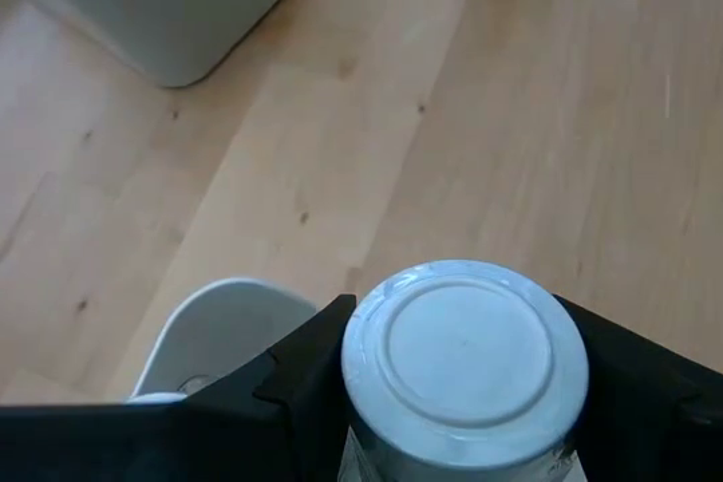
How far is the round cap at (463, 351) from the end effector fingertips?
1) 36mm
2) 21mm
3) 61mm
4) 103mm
1)

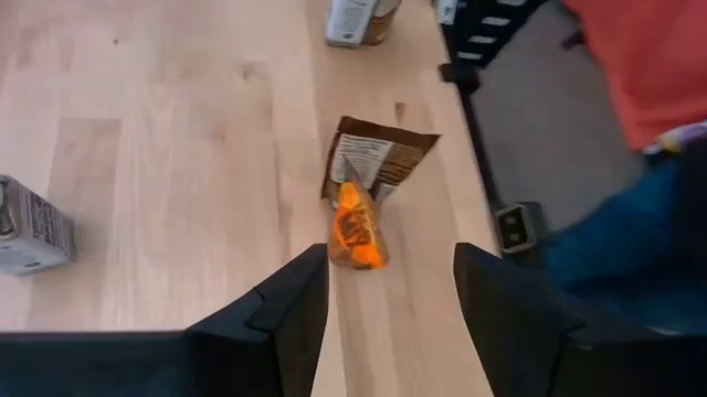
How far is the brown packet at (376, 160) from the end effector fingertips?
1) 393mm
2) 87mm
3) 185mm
3)

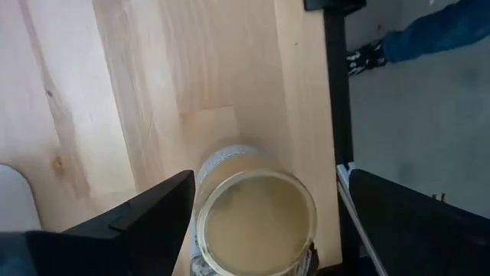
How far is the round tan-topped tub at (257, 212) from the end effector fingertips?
15mm

